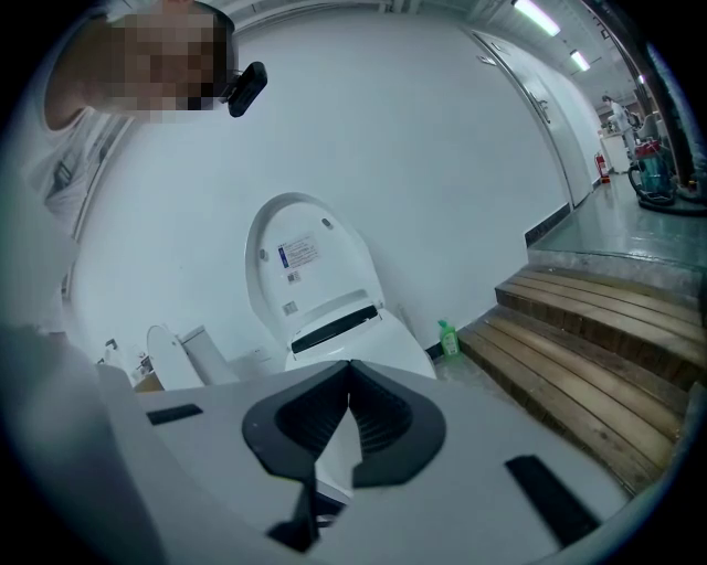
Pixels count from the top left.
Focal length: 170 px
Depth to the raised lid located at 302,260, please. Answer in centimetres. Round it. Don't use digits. Fifty-nine centimetres.
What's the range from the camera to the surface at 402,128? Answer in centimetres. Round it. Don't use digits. Sixty-one centimetres.
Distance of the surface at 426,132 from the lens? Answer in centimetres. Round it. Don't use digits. Sixty-two centimetres.
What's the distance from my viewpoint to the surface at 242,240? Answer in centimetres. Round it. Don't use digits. Sixty-five centimetres.
